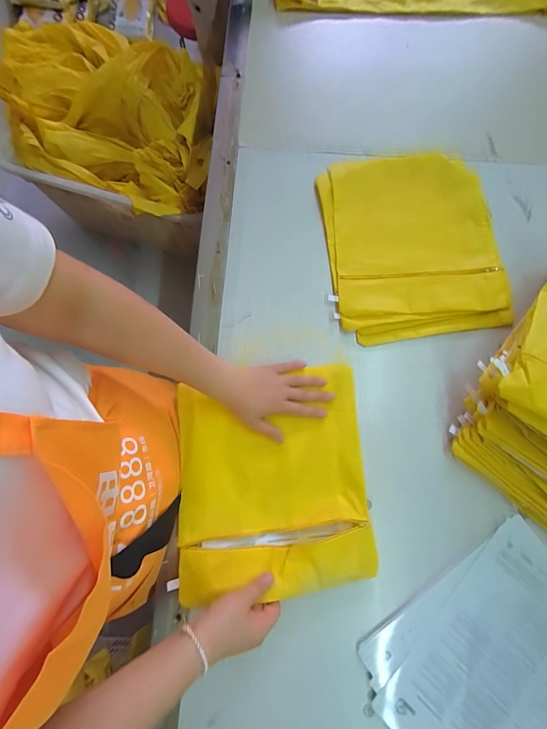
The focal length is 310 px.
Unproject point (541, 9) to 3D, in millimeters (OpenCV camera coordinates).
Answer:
(568, -752, 655)

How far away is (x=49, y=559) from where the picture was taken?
0.192 metres

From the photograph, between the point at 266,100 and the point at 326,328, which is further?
the point at 266,100

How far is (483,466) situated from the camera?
43.9cm

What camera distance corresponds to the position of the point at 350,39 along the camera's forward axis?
0.690 meters

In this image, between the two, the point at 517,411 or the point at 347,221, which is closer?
the point at 517,411

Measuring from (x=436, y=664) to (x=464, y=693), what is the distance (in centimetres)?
4.1

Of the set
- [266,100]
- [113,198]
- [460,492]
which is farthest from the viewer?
[113,198]

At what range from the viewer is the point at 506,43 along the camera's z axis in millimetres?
681

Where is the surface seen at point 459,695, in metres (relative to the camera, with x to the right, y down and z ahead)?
(0.231, 0.410, 0.383)

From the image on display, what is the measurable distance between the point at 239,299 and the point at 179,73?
1.004 metres

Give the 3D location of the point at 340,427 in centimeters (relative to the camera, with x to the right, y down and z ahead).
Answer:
(9.7, 9.2, 44.8)

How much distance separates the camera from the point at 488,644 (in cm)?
39.5

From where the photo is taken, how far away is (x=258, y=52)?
700mm

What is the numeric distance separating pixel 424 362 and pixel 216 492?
0.372m

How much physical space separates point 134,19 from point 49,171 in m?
1.181

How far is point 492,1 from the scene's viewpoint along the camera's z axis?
65.2 centimetres

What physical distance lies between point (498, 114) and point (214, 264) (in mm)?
856

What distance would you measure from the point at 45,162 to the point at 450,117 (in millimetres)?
1239

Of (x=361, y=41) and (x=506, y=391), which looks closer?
(x=506, y=391)

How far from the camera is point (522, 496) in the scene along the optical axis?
0.428 metres

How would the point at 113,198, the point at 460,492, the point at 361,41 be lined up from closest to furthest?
the point at 460,492
the point at 361,41
the point at 113,198

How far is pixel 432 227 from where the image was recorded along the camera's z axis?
0.528 m
